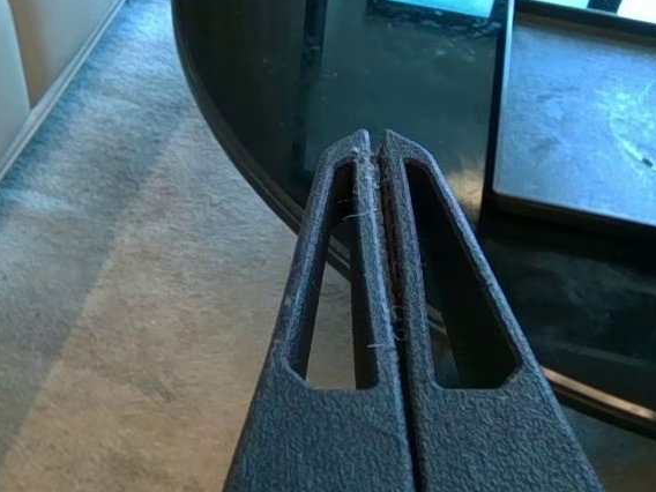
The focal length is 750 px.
the camera and the surface at (57, 57) more than 74 inches apart? (yes/no)
No.
Depth to the surface at (15, 275), please. Round it. Say it as you would aloud.
Thirty-eight inches.
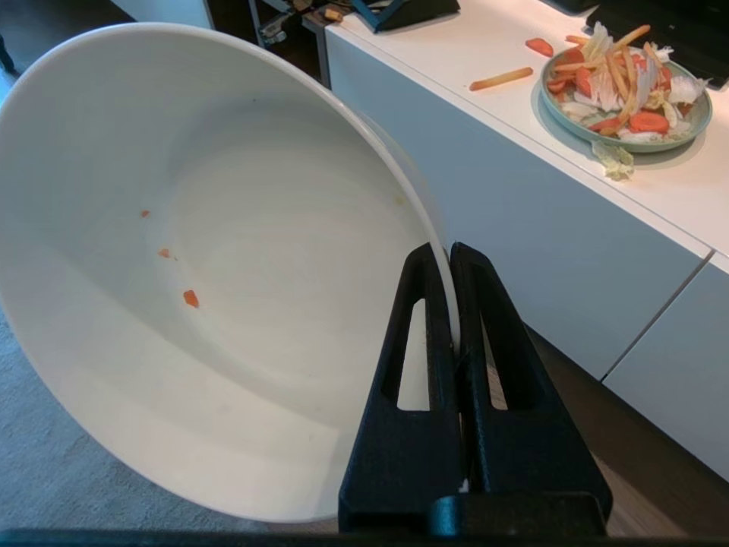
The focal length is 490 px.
the camera and the surface at (721, 359) more than 10 inches apart? (yes/no)
Yes.
Depth to the surface at (134, 482), please. Round it. Say it as you would aloud.
Twenty-nine inches.
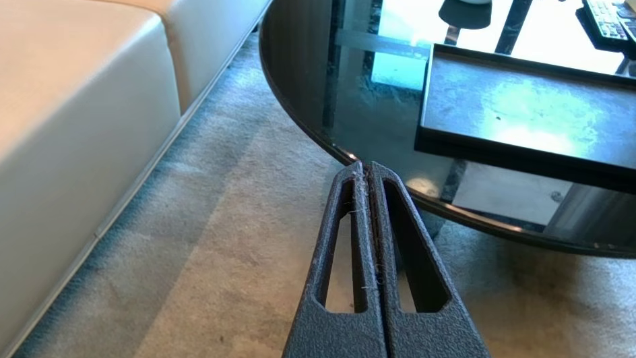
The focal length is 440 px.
the camera and the surface at (587, 296) more than 50 inches apart? (yes/no)
No.
Depth to the surface at (206, 229), please. Round it. Say it as you would aloud.
Forty inches.
